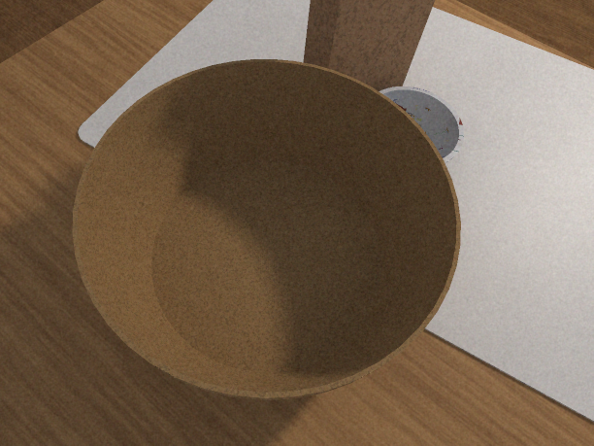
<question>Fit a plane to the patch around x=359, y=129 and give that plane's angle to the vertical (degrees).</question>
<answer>Around 13 degrees.</answer>
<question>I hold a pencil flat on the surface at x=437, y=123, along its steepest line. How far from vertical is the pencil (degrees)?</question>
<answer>Around 45 degrees.</answer>
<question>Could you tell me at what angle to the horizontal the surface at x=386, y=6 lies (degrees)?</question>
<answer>Around 90 degrees.</answer>
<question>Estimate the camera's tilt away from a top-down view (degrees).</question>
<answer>Around 28 degrees.</answer>
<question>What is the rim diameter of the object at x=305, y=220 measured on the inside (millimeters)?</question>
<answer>Around 204 millimeters.</answer>
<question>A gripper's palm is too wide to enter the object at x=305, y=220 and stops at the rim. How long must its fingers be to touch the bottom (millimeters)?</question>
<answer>Around 79 millimeters.</answer>
